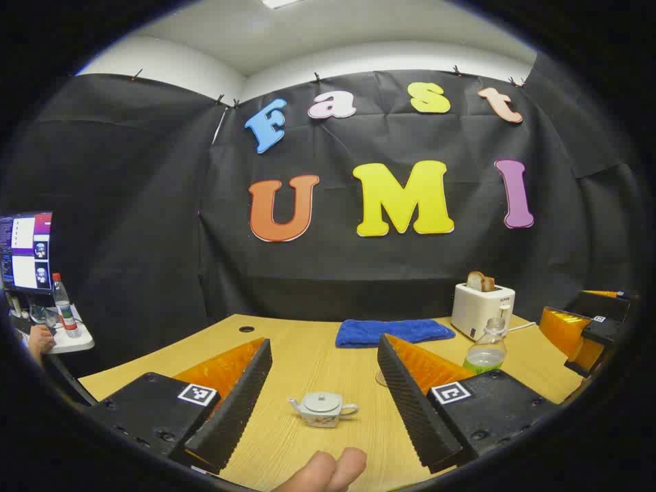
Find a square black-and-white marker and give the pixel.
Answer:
[198, 394]

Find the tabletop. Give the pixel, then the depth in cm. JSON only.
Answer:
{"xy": [311, 362], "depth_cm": 43.1}

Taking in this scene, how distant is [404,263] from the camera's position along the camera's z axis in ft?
2.213

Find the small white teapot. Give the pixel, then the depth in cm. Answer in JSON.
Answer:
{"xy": [322, 408], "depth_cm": 22.2}

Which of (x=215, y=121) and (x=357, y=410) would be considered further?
(x=215, y=121)

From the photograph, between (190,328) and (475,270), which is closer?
(475,270)

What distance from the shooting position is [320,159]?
0.766 metres

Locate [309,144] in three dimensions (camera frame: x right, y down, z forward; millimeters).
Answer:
(-70, -459, 783)

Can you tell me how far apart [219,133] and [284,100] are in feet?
1.257

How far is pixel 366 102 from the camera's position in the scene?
729 mm

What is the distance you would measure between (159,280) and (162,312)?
15.2 centimetres

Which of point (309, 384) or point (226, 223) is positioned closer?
point (309, 384)

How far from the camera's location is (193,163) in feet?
2.807

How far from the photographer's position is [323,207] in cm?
74.8

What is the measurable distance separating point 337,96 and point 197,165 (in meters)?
0.763

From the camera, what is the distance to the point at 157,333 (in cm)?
61.6

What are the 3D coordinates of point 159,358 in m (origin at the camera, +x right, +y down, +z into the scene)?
(-0.404, 0.307, 0.339)

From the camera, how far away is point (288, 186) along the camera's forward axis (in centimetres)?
78.5

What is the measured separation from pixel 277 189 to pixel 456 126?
78.3 cm

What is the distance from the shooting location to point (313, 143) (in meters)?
0.774
